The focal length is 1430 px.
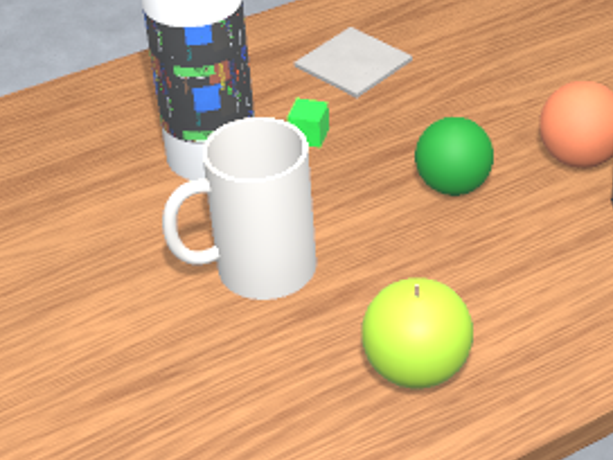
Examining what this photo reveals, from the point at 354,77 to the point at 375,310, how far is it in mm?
358

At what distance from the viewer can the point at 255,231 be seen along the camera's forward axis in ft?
3.379

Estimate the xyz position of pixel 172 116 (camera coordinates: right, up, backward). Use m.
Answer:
(-0.106, 0.090, -1.149)

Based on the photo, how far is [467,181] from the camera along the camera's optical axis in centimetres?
111.7

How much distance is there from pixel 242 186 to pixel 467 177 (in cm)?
20.3

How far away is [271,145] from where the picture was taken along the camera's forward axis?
1.068m

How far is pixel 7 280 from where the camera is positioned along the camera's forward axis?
110.8 centimetres

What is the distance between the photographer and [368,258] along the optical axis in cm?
110.2

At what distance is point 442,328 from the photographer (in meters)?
0.953

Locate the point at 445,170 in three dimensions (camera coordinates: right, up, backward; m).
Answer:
(0.108, 0.047, -1.112)

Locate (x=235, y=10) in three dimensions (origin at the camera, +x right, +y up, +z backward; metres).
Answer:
(-0.054, 0.167, -1.098)

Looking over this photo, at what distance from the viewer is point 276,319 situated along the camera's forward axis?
41.66 inches

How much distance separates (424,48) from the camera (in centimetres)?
131.2

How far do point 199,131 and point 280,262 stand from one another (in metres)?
0.155

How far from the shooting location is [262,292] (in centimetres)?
106.9
